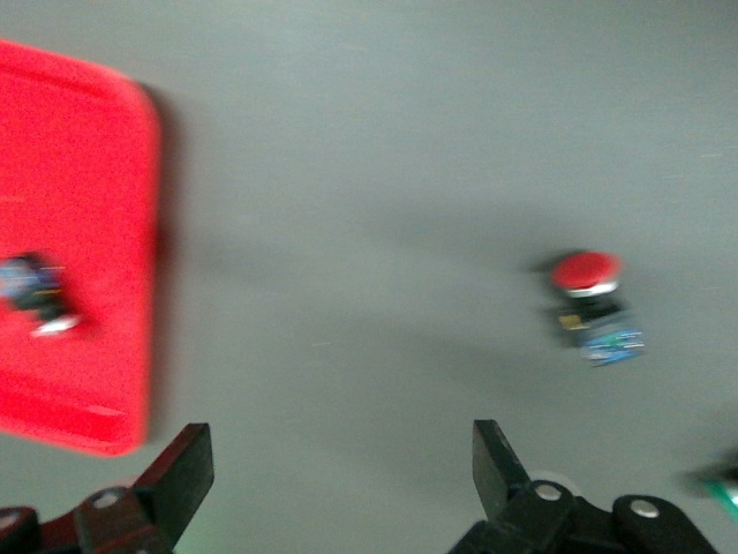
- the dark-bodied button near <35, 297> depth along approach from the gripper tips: 7 inches
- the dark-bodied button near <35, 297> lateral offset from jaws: left by 10 inches
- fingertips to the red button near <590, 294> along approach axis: 6 inches
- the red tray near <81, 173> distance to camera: 13 inches
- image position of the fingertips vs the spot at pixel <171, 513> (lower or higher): higher
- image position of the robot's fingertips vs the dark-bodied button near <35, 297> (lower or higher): lower
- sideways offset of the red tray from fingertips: left by 8 inches
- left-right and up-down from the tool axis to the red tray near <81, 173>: left by 8 inches, up by 5 inches
